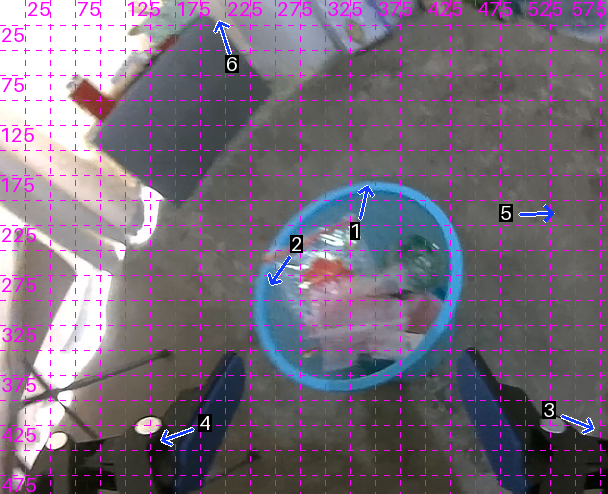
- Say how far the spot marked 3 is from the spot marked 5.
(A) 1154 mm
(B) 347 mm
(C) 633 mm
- (B) 347 mm
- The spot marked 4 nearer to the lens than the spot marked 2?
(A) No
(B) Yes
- (B) Yes
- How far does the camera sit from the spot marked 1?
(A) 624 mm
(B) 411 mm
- (B) 411 mm
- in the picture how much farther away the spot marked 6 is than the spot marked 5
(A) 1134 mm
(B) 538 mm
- (B) 538 mm
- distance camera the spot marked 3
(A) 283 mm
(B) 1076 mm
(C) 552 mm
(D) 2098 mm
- (A) 283 mm
